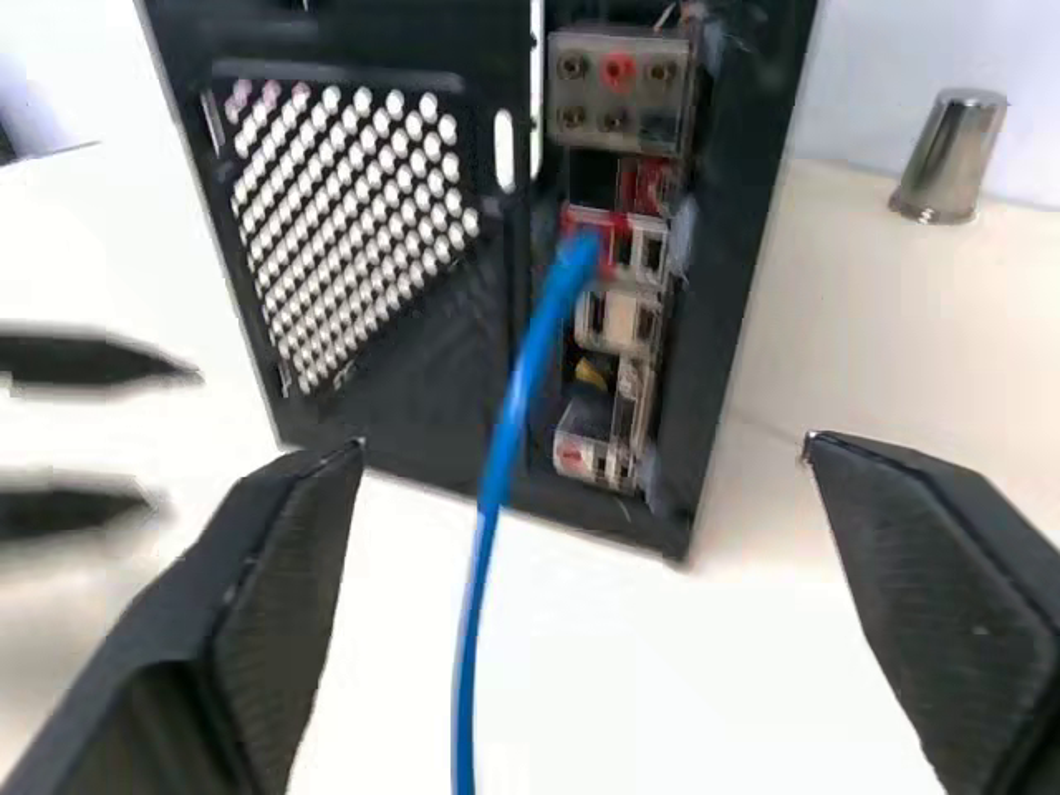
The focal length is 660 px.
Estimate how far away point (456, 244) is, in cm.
20.7
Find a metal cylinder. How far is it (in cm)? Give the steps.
Location: (948, 153)
Edges: (916, 143), (985, 165)
Apparent size = √((985 − 916)² + (165 − 143)²) = 72 px
Physical size ≈ 4.7 cm
Depth = focal length × physical size / apparent size = 660 × 4.7 / 72 = 43.1 cm
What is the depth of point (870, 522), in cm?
8.5
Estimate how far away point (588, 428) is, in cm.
23.6
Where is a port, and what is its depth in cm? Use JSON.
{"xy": [597, 231], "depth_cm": 19.0}
